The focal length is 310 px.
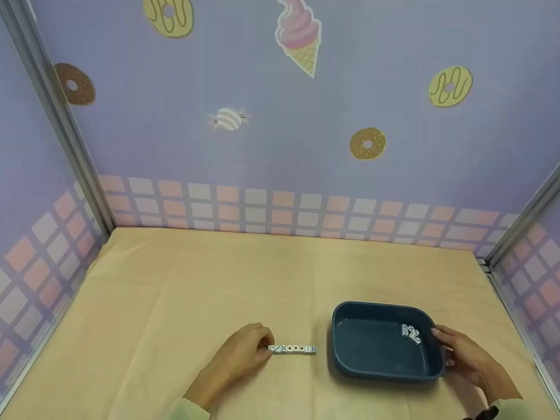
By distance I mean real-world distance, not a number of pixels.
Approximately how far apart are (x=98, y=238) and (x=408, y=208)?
902mm

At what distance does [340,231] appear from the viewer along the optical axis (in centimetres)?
93.4

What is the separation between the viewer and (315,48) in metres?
0.613

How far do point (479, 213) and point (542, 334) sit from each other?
357 millimetres

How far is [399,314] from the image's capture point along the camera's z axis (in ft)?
2.499

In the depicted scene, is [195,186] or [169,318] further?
[195,186]

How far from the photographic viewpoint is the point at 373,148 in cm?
74.6

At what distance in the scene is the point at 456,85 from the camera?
635 millimetres

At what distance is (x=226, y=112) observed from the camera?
0.714 metres

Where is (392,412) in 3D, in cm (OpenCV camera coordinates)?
(23.3, 41.9, 60.8)

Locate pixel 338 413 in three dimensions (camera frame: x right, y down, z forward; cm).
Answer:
(11.7, 40.7, 59.7)

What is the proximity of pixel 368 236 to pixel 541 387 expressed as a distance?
0.541 m

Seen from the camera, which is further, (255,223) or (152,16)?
(255,223)

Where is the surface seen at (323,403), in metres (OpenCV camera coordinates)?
(0.089, 0.395, 0.613)

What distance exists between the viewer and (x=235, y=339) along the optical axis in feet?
2.042

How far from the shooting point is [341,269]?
0.869 meters

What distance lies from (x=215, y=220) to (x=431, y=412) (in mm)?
721

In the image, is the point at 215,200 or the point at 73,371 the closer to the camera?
the point at 73,371

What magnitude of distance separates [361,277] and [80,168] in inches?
30.90

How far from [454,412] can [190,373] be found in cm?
55.9

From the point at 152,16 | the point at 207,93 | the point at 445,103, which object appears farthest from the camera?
the point at 207,93

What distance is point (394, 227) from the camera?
0.909 m

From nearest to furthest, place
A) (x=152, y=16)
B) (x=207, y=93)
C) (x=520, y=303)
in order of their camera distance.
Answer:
(x=152, y=16) → (x=207, y=93) → (x=520, y=303)
